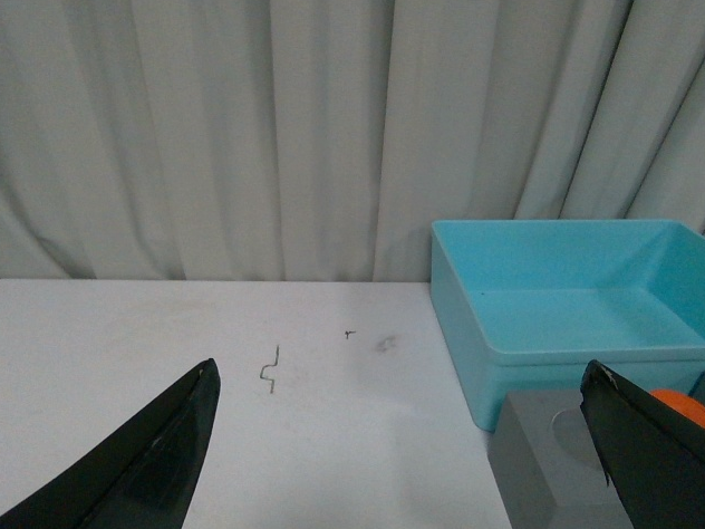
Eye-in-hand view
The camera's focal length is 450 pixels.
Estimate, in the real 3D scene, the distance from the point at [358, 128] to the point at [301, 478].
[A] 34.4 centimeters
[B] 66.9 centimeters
A
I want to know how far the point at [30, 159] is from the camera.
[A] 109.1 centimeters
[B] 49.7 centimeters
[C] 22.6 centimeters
B
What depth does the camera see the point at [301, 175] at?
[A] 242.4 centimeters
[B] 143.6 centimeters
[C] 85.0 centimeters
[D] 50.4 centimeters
D
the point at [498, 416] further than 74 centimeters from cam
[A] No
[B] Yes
A
